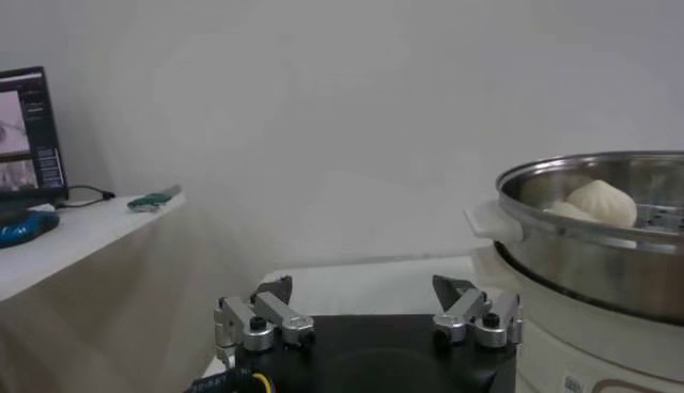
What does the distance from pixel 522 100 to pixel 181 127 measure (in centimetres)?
66.1

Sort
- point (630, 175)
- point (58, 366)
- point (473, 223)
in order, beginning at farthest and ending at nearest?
point (58, 366), point (630, 175), point (473, 223)

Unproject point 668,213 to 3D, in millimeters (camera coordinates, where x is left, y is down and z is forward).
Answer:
(-407, 17, 438)

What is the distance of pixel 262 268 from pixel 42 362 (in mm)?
721

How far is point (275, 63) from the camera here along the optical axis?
0.661m

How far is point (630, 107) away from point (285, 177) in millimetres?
640

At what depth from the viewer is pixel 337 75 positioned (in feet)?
2.140

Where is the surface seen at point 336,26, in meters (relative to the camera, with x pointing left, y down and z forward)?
(0.017, -0.312, 0.628)

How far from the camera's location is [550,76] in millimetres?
607

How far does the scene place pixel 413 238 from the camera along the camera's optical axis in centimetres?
72.6

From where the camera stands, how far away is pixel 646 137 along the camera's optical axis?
617mm

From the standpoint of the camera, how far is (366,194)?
2.334ft

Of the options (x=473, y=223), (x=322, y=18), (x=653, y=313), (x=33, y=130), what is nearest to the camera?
(x=653, y=313)

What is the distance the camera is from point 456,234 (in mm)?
713

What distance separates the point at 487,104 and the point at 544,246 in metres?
0.393

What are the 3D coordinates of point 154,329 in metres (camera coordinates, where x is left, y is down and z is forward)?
(0.477, 0.324, 0.870)

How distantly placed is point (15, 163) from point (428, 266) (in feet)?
2.746

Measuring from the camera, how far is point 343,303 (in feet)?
1.987

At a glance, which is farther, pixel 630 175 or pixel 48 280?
pixel 48 280

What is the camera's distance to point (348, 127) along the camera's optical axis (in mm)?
678

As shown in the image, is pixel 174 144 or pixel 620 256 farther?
pixel 174 144

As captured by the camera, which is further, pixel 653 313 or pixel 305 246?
pixel 305 246

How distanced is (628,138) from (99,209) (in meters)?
0.928
